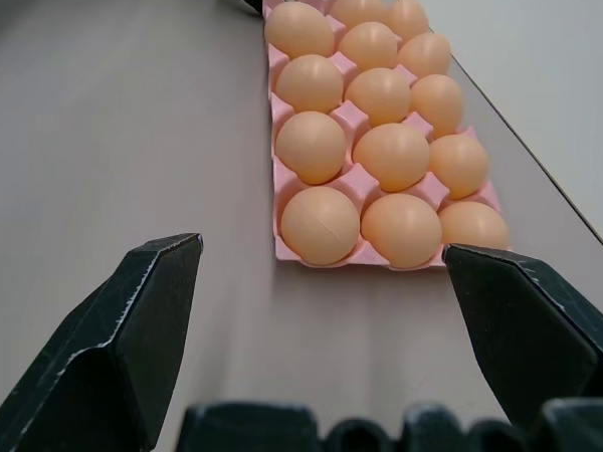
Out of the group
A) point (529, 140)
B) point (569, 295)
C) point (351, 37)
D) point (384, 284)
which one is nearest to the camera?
point (569, 295)

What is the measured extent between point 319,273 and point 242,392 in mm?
73

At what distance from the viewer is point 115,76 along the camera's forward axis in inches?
9.88

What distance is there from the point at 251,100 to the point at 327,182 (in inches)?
3.75

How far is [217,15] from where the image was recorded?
0.31 metres

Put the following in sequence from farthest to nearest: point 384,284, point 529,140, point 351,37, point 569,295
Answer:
point 529,140 → point 351,37 → point 384,284 → point 569,295

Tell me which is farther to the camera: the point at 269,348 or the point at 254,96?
the point at 254,96

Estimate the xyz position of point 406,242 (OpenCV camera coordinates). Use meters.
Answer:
(0.053, 0.008, 0.199)

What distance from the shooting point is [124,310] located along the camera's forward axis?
0.06 meters

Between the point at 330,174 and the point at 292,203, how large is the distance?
31 millimetres

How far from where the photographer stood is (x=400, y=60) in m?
0.28

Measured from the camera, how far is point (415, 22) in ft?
1.00

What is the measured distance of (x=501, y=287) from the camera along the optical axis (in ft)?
0.26

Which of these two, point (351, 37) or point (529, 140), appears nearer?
point (351, 37)

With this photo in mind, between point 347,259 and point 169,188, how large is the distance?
0.350 feet

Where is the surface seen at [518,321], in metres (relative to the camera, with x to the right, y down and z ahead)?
(0.040, 0.018, 0.073)

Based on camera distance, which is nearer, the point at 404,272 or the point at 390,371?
the point at 390,371

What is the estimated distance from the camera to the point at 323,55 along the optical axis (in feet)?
0.87

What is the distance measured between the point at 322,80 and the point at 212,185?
89mm

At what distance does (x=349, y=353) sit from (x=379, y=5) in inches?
9.97

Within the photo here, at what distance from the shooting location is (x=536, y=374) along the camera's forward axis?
0.228 feet

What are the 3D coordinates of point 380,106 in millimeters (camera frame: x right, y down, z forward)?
(48, -72, 241)

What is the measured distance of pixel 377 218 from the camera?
20.7 cm
